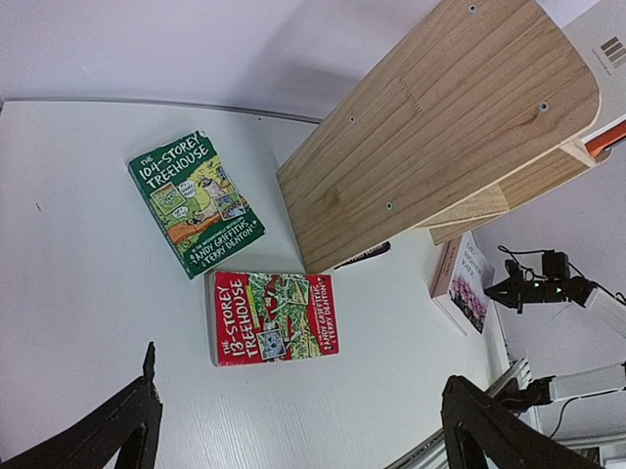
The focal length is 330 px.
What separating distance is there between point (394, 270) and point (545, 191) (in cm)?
35.4

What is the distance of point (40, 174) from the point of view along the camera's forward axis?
0.372 meters

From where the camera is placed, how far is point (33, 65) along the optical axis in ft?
1.152

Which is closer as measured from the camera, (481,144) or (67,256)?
(481,144)

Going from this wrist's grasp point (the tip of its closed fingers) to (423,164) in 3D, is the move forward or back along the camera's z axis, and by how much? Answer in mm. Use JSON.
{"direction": "forward", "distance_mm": 255}

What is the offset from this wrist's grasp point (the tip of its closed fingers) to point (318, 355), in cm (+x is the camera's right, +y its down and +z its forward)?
(2.2, 14.0, 39.1)

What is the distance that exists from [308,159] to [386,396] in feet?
1.421

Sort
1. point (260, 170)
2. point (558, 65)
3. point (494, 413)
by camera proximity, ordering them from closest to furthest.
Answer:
point (494, 413) < point (558, 65) < point (260, 170)

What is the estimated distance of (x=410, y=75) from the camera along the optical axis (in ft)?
1.119

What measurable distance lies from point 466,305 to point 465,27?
1.988 ft

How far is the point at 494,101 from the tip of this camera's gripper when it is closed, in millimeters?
306

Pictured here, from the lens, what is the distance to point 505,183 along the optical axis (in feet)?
2.001

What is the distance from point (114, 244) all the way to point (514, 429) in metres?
0.463

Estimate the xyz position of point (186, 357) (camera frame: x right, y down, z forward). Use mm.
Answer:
(-155, 169, 399)

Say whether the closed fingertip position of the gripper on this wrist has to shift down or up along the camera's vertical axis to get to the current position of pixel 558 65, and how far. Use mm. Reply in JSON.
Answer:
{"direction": "up", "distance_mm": 195}

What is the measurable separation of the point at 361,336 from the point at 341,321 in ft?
0.159

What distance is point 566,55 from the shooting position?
0.650 feet

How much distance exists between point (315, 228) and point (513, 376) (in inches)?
28.78

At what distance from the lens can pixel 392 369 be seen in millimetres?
564

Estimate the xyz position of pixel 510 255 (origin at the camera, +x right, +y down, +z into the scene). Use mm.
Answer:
(598, 77, 841)

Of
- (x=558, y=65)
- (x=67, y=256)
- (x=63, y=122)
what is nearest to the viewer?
(x=558, y=65)

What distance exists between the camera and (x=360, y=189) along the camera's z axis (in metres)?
0.432

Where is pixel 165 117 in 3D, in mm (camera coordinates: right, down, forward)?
(-238, -192, 520)

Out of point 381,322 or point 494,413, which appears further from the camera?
point 381,322

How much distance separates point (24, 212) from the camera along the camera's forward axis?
0.344m

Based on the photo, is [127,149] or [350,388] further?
[350,388]

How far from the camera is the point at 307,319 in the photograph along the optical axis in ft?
1.632
